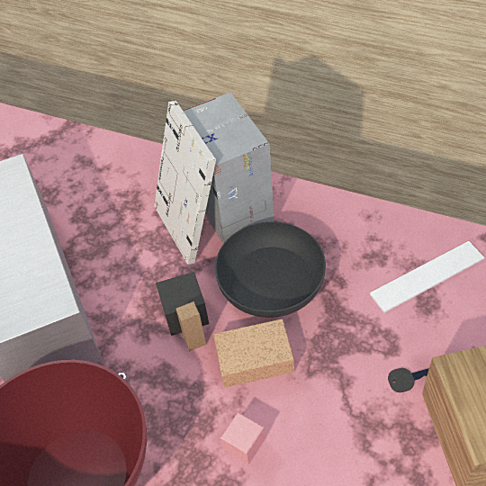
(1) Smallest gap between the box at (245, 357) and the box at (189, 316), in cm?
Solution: about 1 centimetre
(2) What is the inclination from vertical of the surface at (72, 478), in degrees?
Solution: about 90°
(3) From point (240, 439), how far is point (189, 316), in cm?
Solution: about 14 centimetres
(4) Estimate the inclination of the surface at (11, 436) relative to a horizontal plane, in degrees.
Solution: about 66°
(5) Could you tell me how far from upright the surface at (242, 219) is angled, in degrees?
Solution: about 0°
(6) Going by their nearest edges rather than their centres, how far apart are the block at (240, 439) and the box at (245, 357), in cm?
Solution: about 5 centimetres
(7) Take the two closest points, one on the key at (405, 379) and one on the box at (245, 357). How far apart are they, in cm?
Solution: about 10 centimetres
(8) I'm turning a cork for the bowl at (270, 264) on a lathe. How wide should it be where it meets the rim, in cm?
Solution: about 13 centimetres
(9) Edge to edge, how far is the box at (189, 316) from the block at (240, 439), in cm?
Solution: about 11 centimetres
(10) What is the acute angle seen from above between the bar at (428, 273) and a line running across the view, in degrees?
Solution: about 28°
